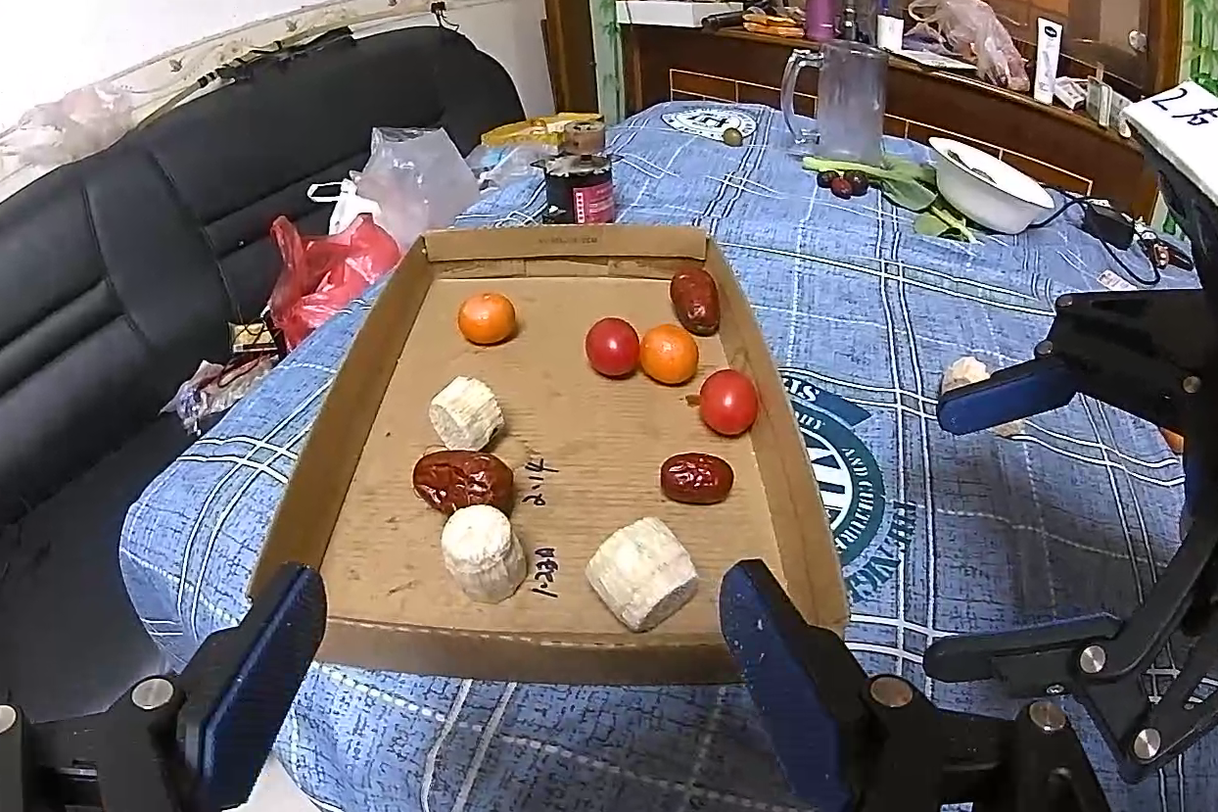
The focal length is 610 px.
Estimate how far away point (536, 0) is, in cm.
157.9
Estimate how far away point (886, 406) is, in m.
0.292
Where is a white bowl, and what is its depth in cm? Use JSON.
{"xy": [994, 195], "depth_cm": 41.0}
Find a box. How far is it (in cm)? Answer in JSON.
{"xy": [586, 442], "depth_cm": 28.6}
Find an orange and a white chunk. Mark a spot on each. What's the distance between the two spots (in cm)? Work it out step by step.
Orange: at (668, 354), depth ≈ 30.4 cm
White chunk: at (640, 570), depth ≈ 19.5 cm
Gap in the image plane ≈ 8.9 cm
Depth gap = 30.4 − 19.5 = 10.9 cm
Distance = √(gap in the image plane² + depth gap²) = √(8.9² + 10.9²) = 14.1 cm
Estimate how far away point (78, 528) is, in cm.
74.6
